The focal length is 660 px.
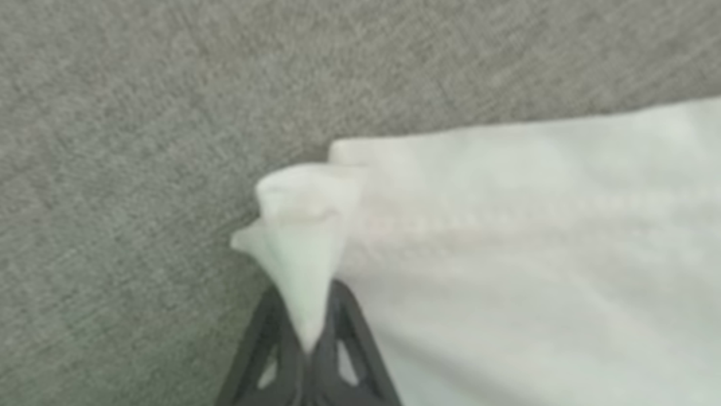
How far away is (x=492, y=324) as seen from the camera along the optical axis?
10.2cm

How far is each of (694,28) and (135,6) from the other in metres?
0.07

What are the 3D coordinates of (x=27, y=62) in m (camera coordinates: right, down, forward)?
(-0.045, -0.019, 0.087)

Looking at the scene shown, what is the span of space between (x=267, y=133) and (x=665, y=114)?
0.05 metres

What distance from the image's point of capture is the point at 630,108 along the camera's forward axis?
92 mm

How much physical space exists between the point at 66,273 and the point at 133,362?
1.5 cm

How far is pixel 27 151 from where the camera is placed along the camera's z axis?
0.09 meters

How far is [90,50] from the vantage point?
0.09 metres

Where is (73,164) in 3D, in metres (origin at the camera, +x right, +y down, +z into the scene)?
(-0.039, -0.005, 0.086)

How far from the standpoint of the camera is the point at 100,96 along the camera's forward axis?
0.286 feet

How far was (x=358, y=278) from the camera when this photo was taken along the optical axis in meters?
0.10

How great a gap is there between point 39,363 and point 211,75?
47 millimetres

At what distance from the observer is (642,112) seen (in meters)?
0.09

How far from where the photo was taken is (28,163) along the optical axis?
86 mm

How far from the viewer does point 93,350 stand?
0.09 meters

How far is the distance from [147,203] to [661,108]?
6.9cm

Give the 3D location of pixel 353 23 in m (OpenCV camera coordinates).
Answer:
(-0.001, -0.024, 0.090)
